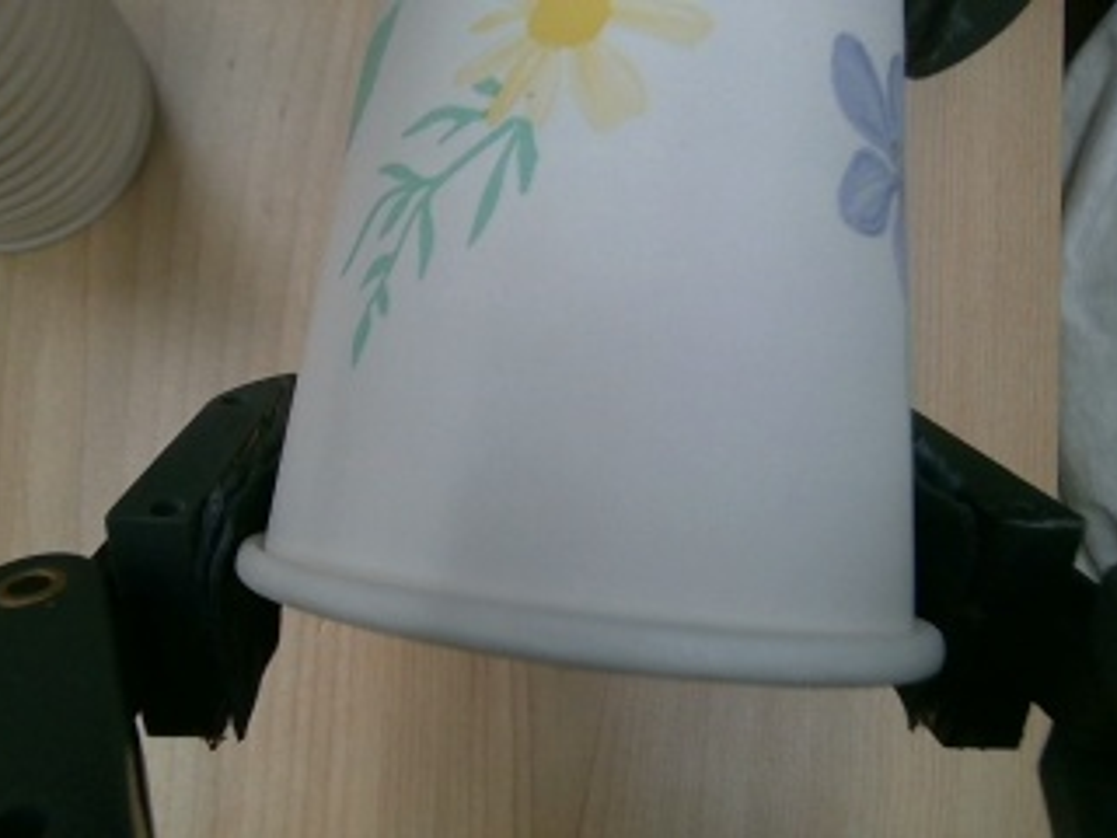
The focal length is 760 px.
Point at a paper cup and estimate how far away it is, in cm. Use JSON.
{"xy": [598, 483], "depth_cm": 6.2}
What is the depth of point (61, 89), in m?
0.145
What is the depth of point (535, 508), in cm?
6.2
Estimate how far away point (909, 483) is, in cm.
7.4
